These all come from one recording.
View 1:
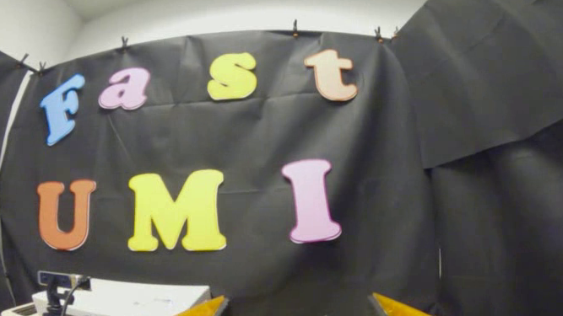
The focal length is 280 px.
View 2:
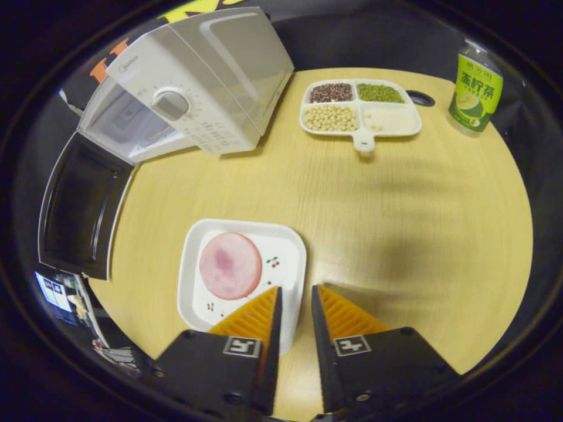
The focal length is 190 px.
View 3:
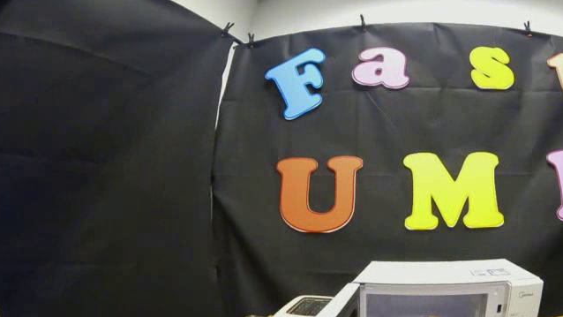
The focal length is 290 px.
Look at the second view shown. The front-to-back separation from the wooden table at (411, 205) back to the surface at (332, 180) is 3.8 cm.
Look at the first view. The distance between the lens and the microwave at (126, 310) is 39.3 cm.
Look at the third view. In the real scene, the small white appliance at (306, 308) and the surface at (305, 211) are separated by 45.2 cm, point to point.
